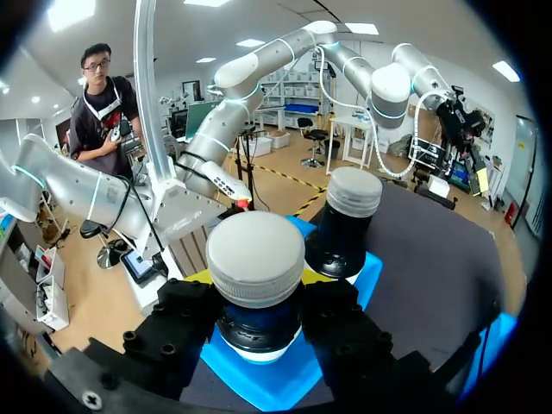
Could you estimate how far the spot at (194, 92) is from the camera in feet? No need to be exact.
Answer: 15
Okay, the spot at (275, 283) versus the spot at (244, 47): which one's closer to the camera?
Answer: spot at (275, 283)
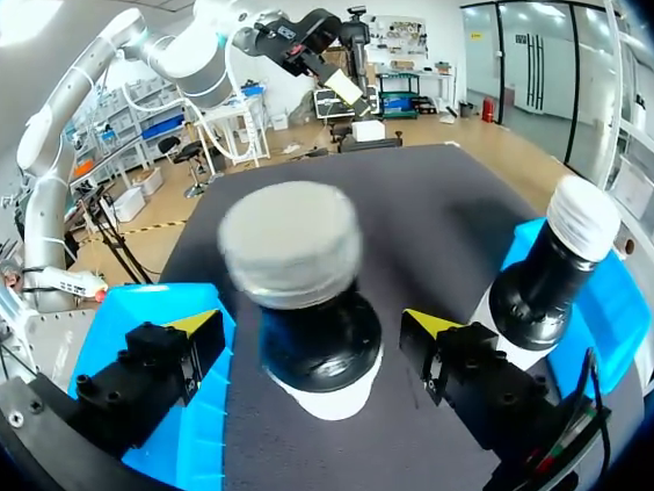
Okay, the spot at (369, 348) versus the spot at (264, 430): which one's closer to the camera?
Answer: spot at (369, 348)
